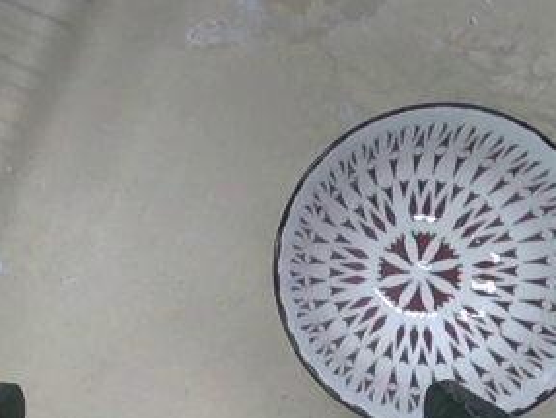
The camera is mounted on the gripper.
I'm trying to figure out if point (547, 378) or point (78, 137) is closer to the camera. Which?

point (547, 378)

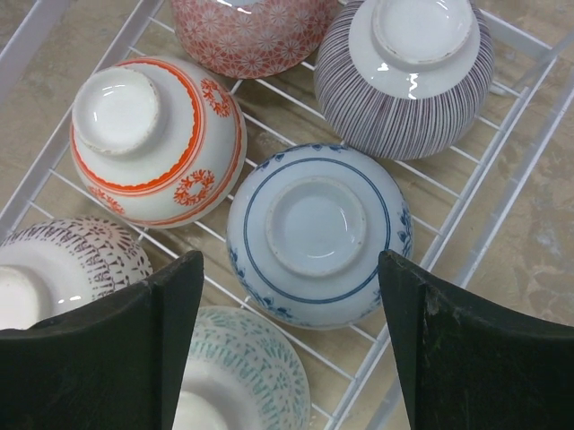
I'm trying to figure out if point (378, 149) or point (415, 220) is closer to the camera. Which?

point (378, 149)

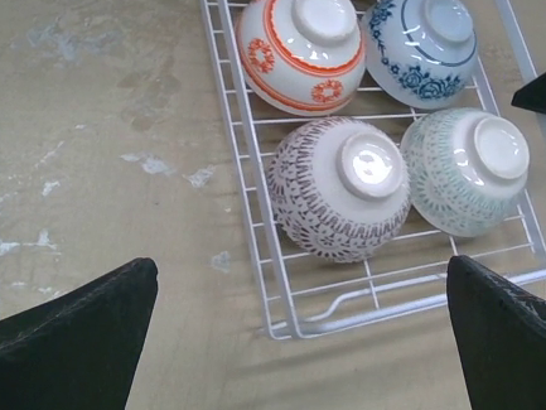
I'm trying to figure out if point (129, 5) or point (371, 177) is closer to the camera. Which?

point (371, 177)

